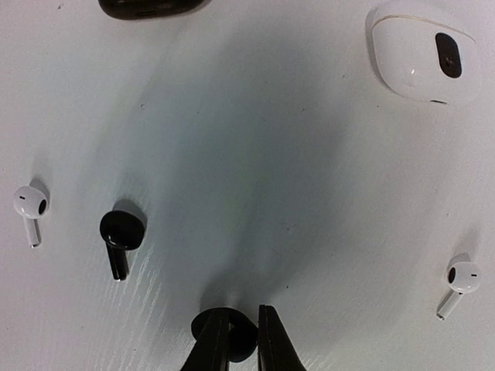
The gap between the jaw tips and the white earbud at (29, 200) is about 11 cm.
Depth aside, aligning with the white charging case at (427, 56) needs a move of 7 cm to the right and 10 cm up.
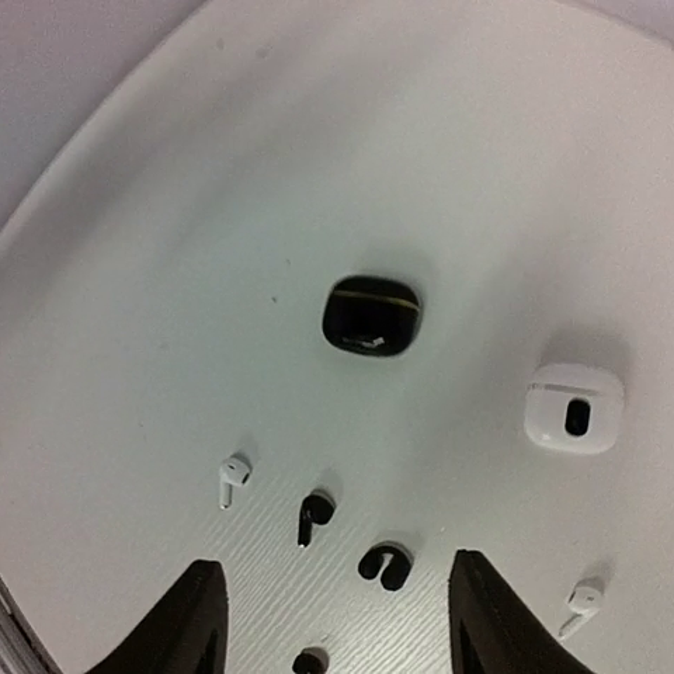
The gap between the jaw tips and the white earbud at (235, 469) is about 19 cm.
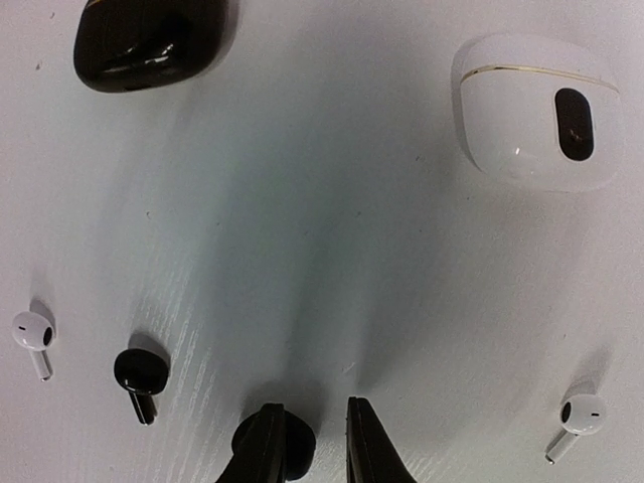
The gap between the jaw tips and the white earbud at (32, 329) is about 11 cm.
